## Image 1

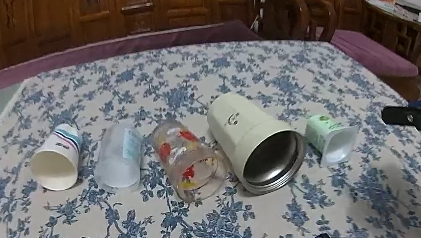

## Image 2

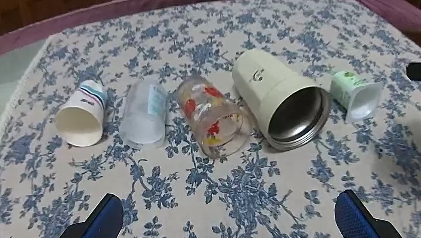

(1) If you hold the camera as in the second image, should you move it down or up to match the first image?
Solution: Up
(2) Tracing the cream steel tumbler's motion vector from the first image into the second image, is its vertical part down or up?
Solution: Up
